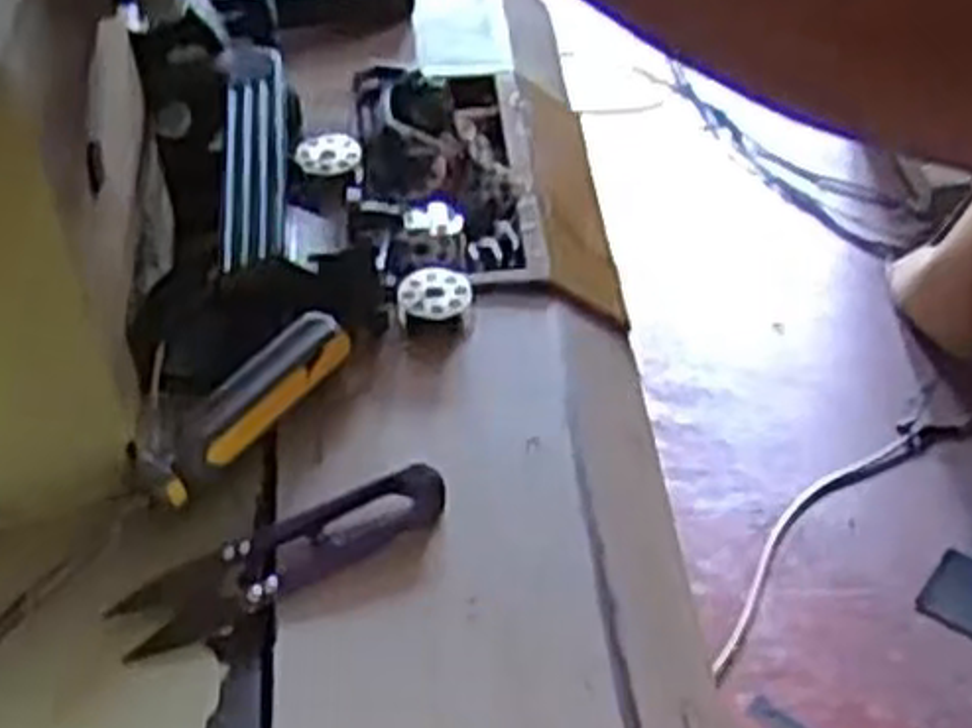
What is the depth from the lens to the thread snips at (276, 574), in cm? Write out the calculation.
Edge pixels: (109, 617), (437, 472)
Actual size across the view ≈ 10.3 cm
Size in pixels = √((437 - 109)² + (617 - 472)²) = 359 px
Focal length ≈ 1380 px
Distance = focal length · actual size / size in pixels = 1380 · 10.3 / 359 = 39.6 cm
